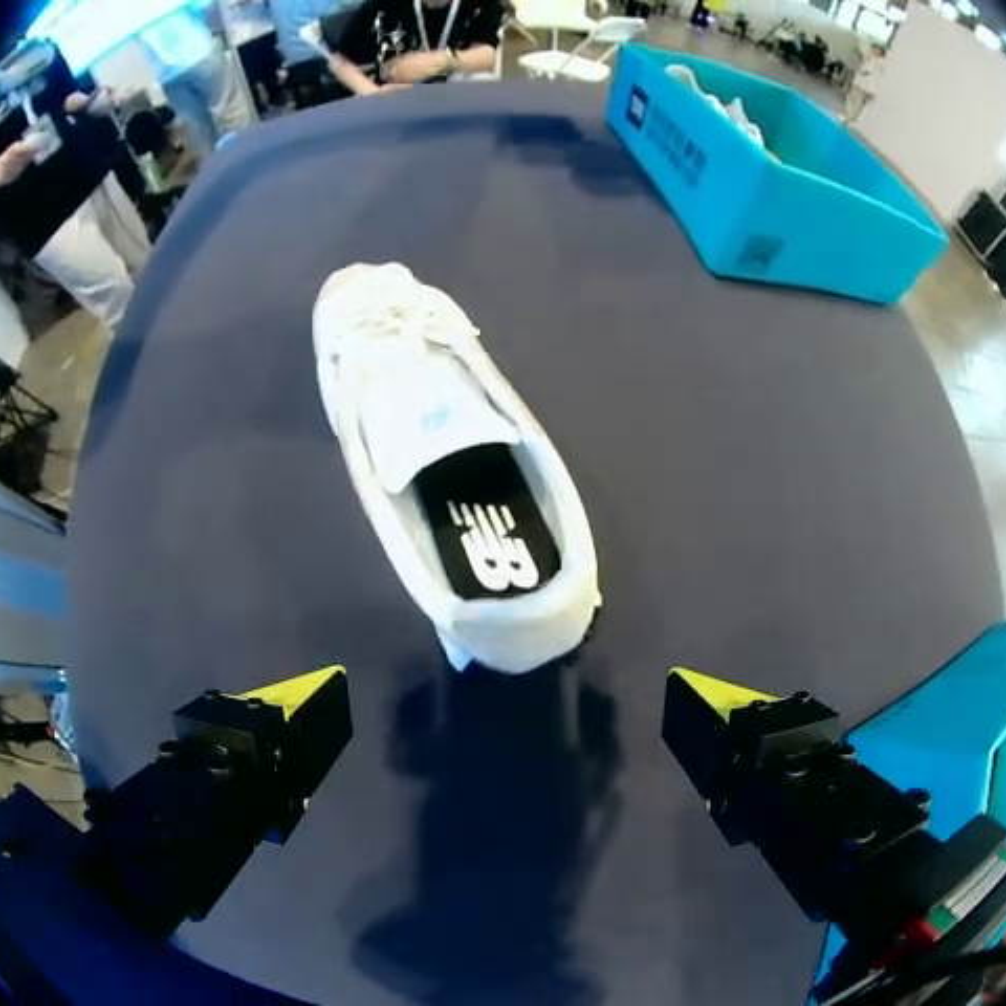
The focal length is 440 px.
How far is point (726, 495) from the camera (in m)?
0.279
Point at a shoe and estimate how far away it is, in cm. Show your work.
Pixel: (441, 449)
Endpoints: (364, 511), (535, 417)
Apparent size = √((535 − 364)² + (511 − 417)²) = 195 px
True size ≈ 8.3 cm
Depth = focal length × true size ÷ apparent size = 440 × 8.3 ÷ 195 = 18.7 cm
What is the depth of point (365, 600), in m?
0.256
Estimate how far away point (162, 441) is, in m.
0.283
